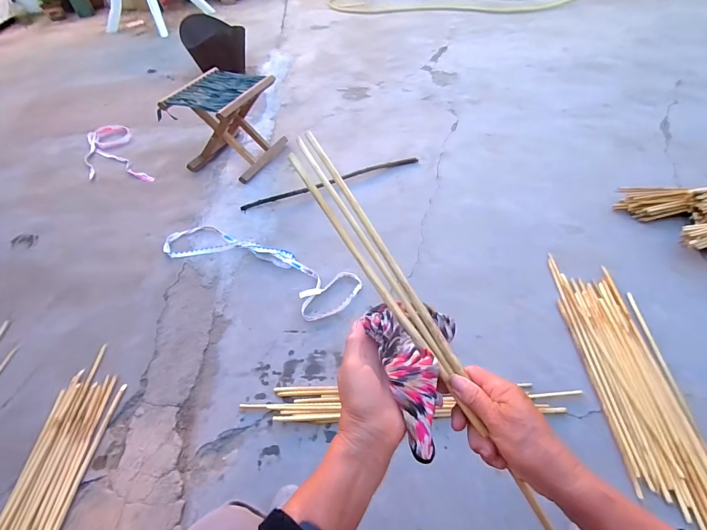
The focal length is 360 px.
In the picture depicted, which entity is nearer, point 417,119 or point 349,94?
point 417,119

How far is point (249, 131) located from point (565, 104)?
126.7 cm

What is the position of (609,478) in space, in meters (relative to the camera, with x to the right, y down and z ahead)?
(0.458, 0.382, 0.641)

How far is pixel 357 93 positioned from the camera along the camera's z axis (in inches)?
65.59

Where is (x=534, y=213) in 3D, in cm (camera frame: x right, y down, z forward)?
(54.0, -15.4, 106.9)

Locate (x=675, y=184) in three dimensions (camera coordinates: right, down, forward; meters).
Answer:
(0.991, -0.249, 1.104)

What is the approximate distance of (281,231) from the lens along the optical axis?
1125mm

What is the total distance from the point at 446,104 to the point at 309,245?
3.075 feet

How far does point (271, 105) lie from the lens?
64.71 inches

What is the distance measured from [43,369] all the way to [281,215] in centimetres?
73.3

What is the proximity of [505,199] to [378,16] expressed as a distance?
190.5cm

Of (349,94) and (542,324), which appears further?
(349,94)

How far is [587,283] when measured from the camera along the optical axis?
35.52 inches

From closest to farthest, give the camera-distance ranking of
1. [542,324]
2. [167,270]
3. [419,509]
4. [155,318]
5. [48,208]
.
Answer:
[419,509] → [542,324] → [155,318] → [167,270] → [48,208]

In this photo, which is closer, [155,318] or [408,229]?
[155,318]

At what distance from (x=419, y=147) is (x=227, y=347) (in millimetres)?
971

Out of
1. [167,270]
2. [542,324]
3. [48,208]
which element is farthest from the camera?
[48,208]

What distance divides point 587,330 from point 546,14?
80.28 inches

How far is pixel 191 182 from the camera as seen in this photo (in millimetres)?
1280

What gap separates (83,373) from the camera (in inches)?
33.23

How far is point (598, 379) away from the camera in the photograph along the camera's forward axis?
75.1 centimetres

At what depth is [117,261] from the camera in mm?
1100

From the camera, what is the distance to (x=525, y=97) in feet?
5.07
